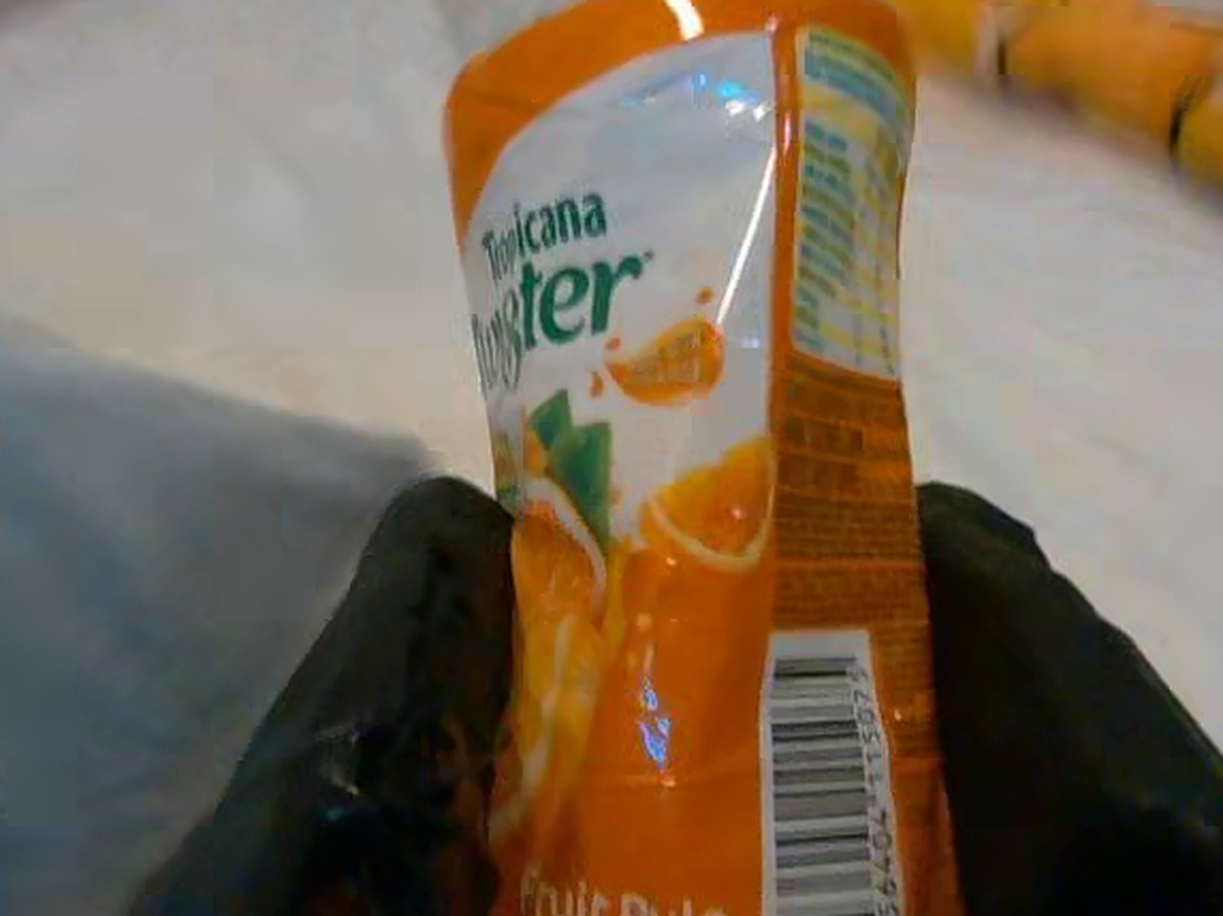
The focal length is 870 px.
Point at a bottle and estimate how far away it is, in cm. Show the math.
Location: (677, 129)
Opposite edges: (496, 462), (905, 439)
Size in pixels = sqrt((905 - 496)**2 + (462 - 439)**2) = 410 px
True size ~ 3.9 cm
Depth = focal length * true size / size in pixels = 870 * 3.9 / 410 = 8.3 cm
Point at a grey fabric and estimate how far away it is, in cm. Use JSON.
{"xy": [94, 630], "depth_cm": 16.0}
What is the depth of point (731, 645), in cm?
6.8
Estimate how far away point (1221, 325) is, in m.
0.311
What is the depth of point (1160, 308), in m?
0.322
